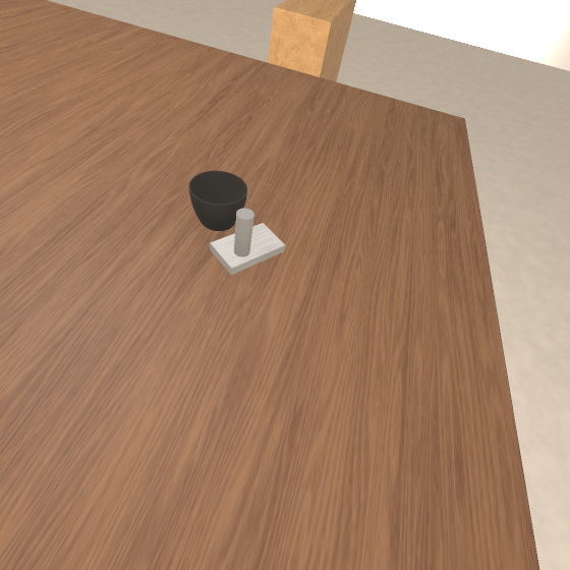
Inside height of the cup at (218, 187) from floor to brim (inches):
1.4
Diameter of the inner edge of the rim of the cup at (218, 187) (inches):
2.1
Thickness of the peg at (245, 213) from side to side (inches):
0.6
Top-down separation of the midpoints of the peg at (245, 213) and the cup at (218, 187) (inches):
2.3
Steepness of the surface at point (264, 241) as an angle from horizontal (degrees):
0
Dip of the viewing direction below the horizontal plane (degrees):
49
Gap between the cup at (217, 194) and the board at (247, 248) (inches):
0.5
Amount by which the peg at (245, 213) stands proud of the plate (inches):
1.8
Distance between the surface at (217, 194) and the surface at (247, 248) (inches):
3.5
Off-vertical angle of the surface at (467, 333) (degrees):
90
